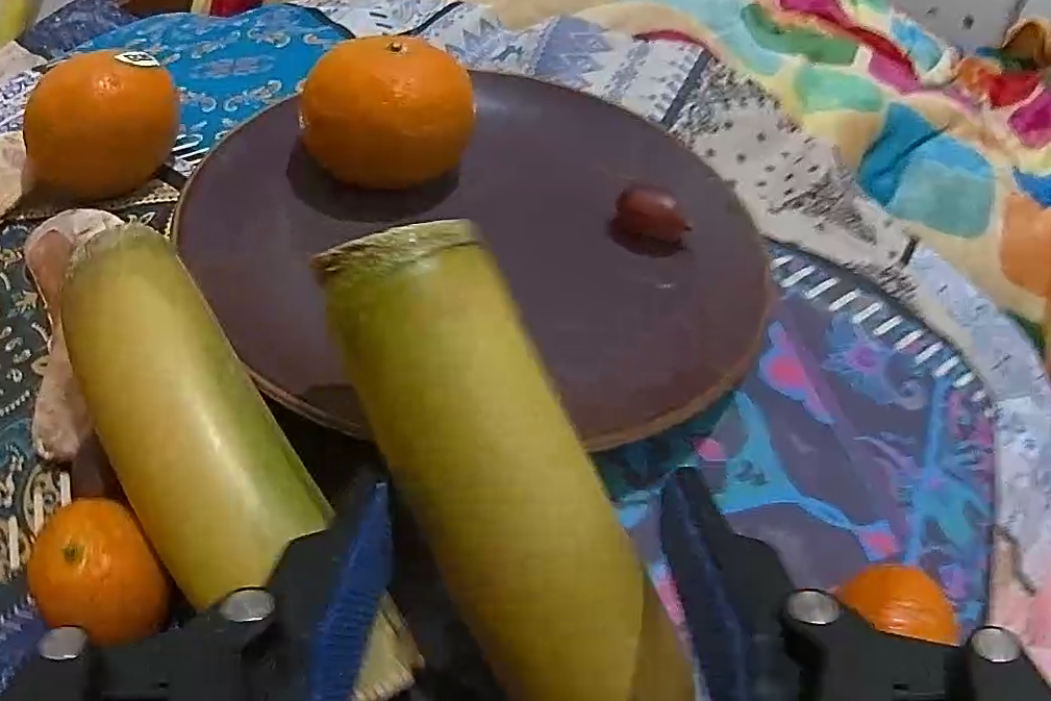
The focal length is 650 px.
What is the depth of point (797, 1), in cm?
72.4
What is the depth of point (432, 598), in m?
0.14
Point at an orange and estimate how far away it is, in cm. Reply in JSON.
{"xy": [383, 105], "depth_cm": 19.4}
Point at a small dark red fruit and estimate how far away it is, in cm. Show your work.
Location: (649, 213)
Endpoints: (616, 206), (687, 221)
Size in the image = √((687 − 616)² + (221 − 206)²) = 73 px
Real size ≈ 2.5 cm
Distance from the camera = focal length × real size / size in the image = 650 × 2.5 / 73 = 22.3 cm
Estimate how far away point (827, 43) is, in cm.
54.9
